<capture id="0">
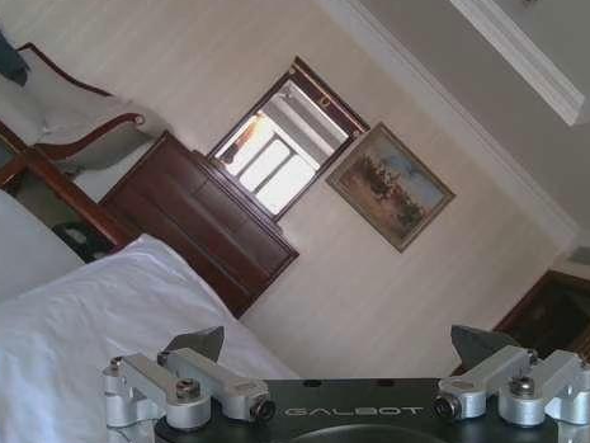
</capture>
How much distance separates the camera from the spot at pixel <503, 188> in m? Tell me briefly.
That's 3.78 m.
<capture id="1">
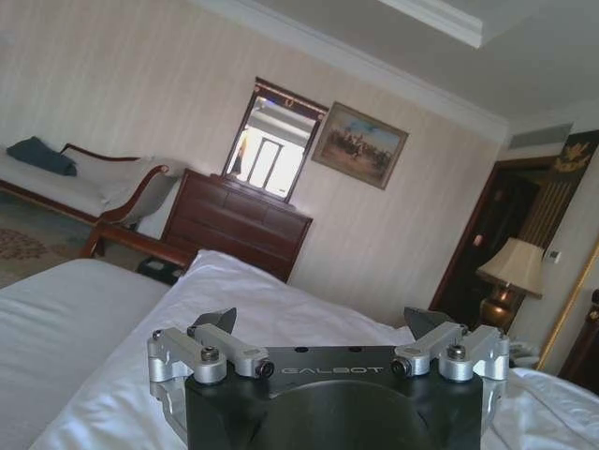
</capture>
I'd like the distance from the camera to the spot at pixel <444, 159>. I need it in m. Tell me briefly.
Somewhere near 3.70 m.
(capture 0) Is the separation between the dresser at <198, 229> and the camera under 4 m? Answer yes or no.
yes
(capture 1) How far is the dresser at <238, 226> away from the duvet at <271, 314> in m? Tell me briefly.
Best guess: 1.99 m.
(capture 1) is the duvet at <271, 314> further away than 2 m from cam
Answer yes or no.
no
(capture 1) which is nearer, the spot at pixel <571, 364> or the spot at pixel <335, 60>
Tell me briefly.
That would be the spot at pixel <571, 364>.
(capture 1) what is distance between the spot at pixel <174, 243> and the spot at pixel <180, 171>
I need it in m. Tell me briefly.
About 0.62 m, straight-line.
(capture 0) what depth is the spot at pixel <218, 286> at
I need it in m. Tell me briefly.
Maybe 3.25 m.
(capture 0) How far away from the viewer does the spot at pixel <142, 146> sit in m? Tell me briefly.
Maybe 3.48 m.
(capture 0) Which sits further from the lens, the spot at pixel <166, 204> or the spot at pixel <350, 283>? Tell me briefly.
I think the spot at pixel <350, 283>.
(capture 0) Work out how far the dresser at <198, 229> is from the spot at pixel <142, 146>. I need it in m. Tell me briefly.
That's roughly 0.76 m.
